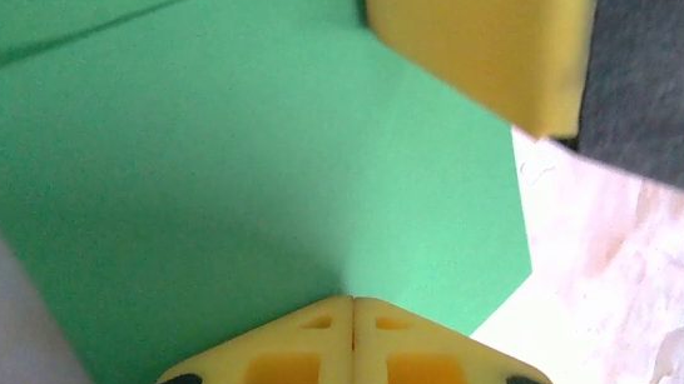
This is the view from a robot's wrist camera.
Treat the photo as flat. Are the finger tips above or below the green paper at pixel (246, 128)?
below
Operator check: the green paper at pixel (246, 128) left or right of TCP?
left
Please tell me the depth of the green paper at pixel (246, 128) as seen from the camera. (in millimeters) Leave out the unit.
76
